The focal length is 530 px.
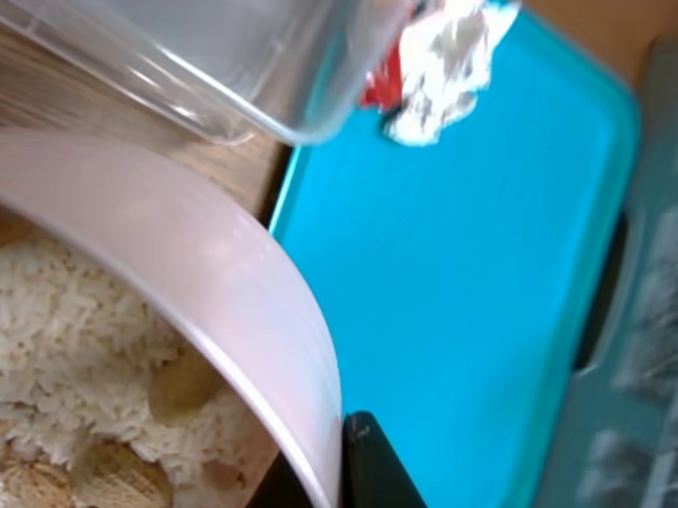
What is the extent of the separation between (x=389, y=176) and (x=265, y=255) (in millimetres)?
259

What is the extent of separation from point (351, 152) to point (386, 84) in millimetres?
48

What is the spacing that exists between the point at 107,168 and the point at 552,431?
0.462 meters

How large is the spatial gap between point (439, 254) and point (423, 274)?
0.065 ft

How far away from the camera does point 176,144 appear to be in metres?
0.282

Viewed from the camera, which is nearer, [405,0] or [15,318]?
[15,318]

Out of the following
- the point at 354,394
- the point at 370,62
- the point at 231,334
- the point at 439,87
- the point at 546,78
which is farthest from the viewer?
the point at 546,78

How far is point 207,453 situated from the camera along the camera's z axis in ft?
0.397

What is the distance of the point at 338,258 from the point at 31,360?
0.767 feet

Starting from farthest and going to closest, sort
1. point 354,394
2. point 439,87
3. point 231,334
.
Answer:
point 354,394 → point 439,87 → point 231,334

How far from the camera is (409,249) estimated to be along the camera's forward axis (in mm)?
365

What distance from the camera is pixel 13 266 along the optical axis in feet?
0.356

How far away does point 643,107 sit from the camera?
1.513 ft

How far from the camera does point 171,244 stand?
0.251ft

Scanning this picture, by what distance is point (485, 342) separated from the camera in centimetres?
41.5

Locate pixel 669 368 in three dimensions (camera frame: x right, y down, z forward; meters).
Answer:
(0.252, 0.087, 0.398)

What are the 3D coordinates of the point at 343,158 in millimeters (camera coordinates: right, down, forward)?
(3, -60, 331)

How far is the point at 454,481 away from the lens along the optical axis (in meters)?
0.422

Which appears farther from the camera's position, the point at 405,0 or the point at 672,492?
the point at 672,492

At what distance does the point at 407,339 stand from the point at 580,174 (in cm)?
21.2

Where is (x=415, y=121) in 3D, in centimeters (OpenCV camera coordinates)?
(4.8, -8.3, 32.9)

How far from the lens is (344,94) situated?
0.221 metres

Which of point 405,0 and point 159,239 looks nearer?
point 159,239
